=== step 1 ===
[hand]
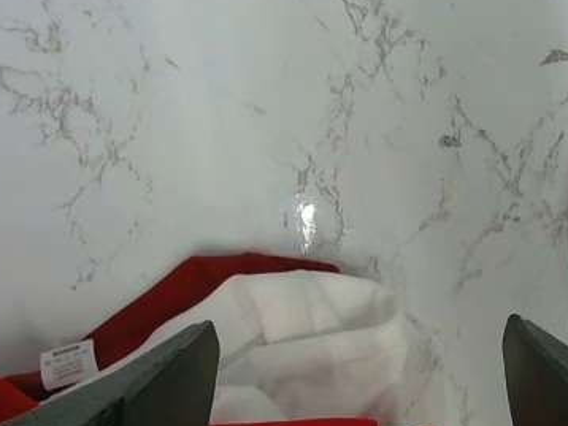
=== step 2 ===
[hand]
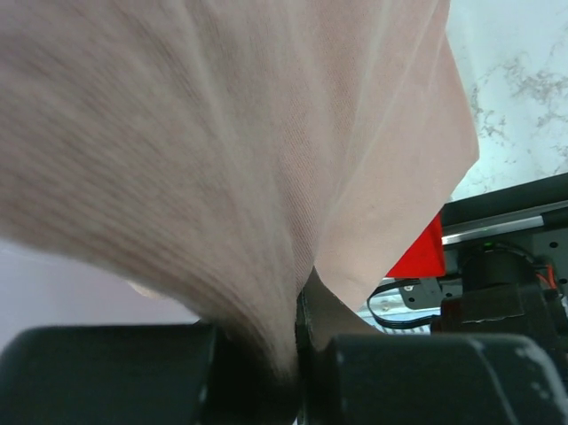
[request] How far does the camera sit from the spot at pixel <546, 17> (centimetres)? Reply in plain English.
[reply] Depth: 25.1 cm.
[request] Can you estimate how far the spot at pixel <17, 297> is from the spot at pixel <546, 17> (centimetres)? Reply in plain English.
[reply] Looks like 45.3 cm.
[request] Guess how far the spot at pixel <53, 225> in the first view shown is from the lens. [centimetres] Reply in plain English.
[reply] Depth: 32.6 cm.
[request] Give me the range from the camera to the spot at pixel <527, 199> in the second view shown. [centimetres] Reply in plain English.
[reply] The spot at pixel <527, 199> in the second view shown sits about 31.0 cm away.
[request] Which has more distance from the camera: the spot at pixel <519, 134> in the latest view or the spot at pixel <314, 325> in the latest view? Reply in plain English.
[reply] The spot at pixel <519, 134> in the latest view is further.
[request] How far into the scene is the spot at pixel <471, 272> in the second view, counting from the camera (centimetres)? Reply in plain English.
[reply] About 31.5 cm.
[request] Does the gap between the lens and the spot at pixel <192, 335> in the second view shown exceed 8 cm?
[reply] No
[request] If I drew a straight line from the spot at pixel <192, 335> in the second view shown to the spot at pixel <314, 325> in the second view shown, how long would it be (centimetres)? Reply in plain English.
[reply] Somewhere around 4.3 cm.
